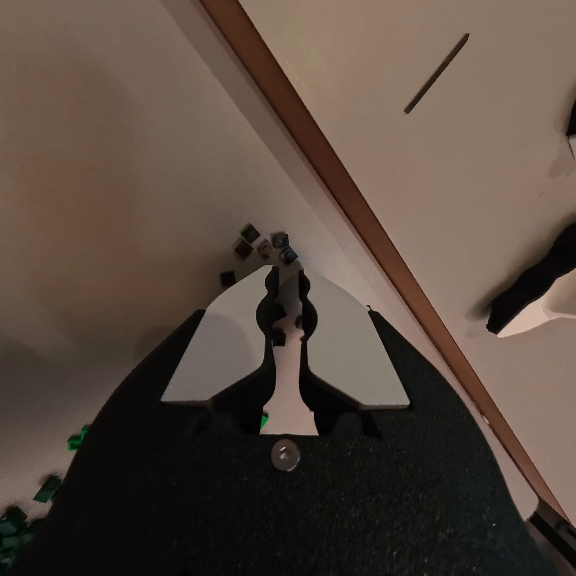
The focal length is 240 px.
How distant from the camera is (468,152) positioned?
118mm

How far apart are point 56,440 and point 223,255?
0.16m

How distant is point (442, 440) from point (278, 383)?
0.410 feet

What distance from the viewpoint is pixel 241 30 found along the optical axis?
0.10m

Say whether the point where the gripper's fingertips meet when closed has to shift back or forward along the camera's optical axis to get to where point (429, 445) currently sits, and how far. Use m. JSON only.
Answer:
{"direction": "back", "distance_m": 0.088}

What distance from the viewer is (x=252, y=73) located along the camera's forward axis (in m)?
0.12

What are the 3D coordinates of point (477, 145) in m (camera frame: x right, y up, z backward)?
(0.092, 0.070, -0.118)

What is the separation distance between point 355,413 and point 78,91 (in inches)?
6.78

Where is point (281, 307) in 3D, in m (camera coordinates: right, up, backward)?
(-0.004, -0.012, -0.150)

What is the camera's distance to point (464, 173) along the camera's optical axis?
0.12m

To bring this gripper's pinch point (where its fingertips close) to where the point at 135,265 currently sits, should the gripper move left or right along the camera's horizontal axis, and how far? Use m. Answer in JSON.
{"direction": "left", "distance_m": 0.084}

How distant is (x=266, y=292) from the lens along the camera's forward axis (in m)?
0.10

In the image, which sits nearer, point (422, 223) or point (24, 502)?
point (422, 223)

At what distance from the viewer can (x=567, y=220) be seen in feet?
0.45

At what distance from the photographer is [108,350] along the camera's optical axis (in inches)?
5.62

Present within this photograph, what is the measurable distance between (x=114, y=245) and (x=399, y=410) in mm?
148

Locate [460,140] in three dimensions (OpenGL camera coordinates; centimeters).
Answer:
(8.3, 7.0, -11.6)

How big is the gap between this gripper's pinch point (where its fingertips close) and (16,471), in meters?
0.21

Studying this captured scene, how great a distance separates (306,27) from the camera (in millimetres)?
93

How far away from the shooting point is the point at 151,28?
0.355 feet

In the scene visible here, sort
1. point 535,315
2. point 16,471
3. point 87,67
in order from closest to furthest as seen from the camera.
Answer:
point 87,67 → point 535,315 → point 16,471

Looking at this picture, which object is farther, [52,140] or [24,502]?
[24,502]

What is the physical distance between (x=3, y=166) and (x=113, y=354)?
105 millimetres

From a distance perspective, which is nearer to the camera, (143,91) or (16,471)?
(143,91)

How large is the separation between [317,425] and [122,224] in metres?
0.18

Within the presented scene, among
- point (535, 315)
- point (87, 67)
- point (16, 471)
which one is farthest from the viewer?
point (16, 471)

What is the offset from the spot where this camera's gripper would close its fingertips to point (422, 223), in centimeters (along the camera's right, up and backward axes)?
(6.9, 2.3, 2.0)
